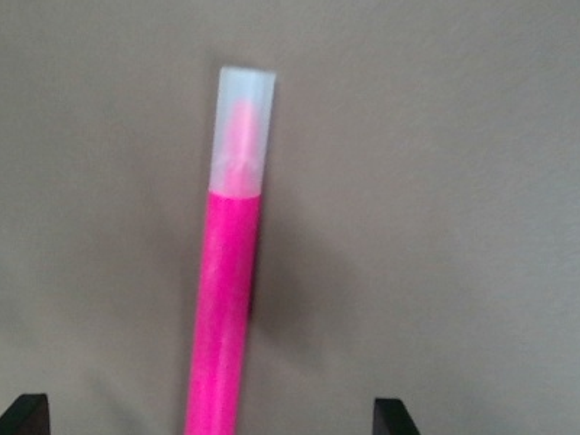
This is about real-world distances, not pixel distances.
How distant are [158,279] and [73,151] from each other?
1.88 inches

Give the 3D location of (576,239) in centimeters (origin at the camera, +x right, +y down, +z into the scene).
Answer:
(8.3, 0.7, 16.9)

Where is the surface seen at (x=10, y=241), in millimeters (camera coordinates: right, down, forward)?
(-90, 8, 176)

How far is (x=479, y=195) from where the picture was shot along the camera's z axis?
167mm

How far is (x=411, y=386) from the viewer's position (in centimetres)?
18.2

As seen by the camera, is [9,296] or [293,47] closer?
[293,47]

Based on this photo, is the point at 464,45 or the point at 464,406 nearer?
the point at 464,45

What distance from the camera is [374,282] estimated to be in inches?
6.85

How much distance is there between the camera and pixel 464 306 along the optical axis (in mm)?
175

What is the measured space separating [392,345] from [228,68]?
98 mm

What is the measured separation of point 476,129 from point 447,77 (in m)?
0.017

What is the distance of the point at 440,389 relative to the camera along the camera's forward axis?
7.15 inches

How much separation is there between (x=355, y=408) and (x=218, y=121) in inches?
4.01

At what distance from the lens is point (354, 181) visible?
0.549 feet

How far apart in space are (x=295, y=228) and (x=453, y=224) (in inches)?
1.84

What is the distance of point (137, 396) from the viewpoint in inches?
7.36

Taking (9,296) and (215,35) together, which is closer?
(215,35)

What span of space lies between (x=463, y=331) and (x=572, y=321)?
0.032 meters

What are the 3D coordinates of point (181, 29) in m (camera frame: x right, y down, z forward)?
(-0.031, -0.054, 0.159)

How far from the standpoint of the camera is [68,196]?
0.172 m

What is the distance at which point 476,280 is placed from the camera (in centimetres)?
17.3
